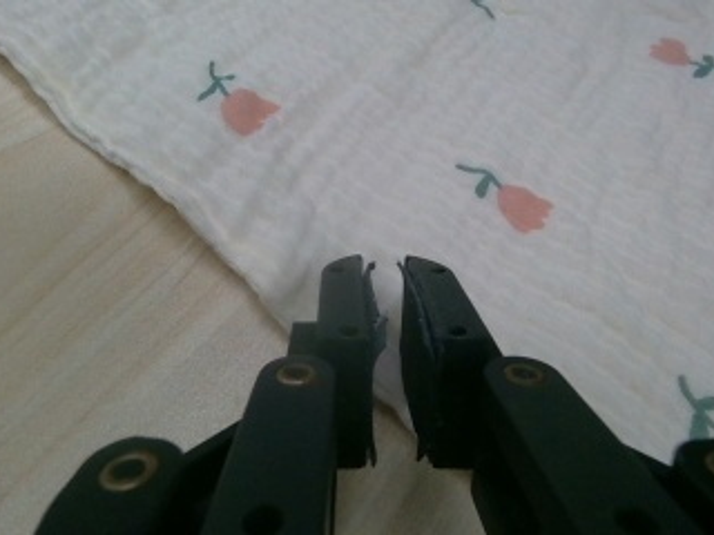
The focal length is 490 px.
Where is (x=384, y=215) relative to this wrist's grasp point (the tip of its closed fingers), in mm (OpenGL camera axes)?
(3, 22, -19)

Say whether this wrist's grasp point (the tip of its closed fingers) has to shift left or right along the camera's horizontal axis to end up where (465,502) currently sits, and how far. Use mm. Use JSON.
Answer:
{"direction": "right", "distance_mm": 18}

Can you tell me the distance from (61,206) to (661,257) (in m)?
0.164

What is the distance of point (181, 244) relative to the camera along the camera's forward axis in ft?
0.396

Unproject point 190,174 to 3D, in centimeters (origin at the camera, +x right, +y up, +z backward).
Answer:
(-4.5, 2.5, -12.9)

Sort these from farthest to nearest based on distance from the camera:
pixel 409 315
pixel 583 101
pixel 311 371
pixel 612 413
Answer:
pixel 583 101 > pixel 612 413 > pixel 409 315 > pixel 311 371

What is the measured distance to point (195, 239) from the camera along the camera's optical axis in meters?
0.122

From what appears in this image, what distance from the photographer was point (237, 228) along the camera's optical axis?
0.401 ft

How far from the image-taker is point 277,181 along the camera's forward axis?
13.2 cm

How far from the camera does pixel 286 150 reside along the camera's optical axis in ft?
0.454

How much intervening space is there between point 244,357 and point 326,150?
6.5 centimetres

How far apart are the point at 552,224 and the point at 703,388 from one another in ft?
0.181

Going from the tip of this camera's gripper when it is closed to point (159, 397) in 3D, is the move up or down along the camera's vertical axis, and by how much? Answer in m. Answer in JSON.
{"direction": "down", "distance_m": 0.021}

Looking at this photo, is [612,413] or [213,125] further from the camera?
[213,125]

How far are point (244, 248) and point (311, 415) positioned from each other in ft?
0.225

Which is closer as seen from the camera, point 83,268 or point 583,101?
point 83,268

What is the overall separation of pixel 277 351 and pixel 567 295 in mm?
77

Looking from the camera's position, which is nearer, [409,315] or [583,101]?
[409,315]

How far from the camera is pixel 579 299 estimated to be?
0.130 m

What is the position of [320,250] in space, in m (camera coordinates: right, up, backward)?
(-0.009, 0.004, -0.115)

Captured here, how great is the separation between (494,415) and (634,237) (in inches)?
4.08

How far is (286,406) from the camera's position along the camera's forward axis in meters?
0.060

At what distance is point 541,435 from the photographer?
55 millimetres

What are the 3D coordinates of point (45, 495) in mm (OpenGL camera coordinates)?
(-61, -45, -92)

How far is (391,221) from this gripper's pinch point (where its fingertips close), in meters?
0.027

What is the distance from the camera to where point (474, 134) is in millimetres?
151

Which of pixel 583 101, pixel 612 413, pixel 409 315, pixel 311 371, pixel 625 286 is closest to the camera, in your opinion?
pixel 311 371
